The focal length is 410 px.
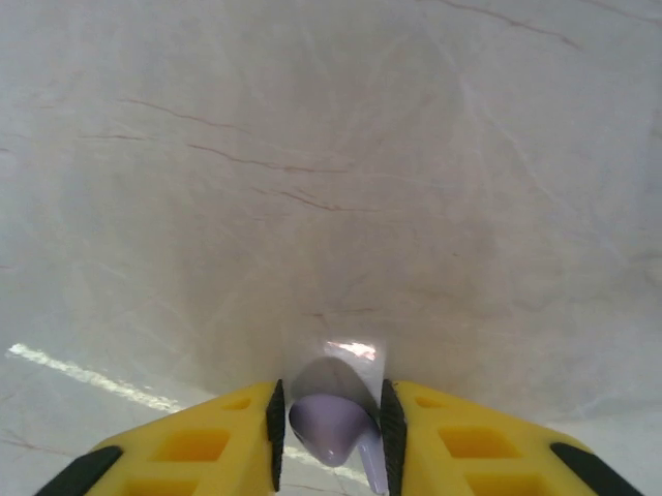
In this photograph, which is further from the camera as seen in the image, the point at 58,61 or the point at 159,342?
the point at 159,342

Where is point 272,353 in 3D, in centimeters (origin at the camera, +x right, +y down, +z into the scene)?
(-1.2, 2.3, 9.1)

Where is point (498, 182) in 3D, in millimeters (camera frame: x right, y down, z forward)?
(31, -12, 72)

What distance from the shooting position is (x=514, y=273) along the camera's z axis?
0.08 metres

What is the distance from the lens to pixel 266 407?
7.6 centimetres

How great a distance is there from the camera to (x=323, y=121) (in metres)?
0.07

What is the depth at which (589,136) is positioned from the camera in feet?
0.22

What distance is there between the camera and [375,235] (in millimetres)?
78

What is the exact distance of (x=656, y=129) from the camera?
2.62 inches

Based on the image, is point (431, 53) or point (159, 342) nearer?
point (431, 53)

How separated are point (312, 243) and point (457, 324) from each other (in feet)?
0.11

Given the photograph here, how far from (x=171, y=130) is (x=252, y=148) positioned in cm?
1.5

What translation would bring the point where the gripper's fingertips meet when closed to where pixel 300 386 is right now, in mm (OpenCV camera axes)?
(-7, -3, 0)

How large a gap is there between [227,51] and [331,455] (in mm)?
83

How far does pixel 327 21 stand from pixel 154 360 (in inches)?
3.16

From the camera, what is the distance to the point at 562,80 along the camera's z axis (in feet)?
0.21

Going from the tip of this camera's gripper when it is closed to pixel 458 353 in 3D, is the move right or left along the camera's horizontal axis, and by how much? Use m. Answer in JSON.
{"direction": "right", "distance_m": 0.027}

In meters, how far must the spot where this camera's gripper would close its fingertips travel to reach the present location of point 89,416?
0.06

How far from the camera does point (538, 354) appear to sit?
85mm

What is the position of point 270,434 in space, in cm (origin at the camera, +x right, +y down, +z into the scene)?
(-1.1, 3.5, 7.7)

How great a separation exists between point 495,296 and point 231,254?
0.05 metres

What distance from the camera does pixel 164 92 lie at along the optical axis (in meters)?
0.07

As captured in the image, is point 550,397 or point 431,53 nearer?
point 431,53

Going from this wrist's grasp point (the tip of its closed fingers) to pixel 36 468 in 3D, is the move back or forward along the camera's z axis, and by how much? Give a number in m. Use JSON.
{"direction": "forward", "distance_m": 0.020}

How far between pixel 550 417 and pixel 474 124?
68 millimetres
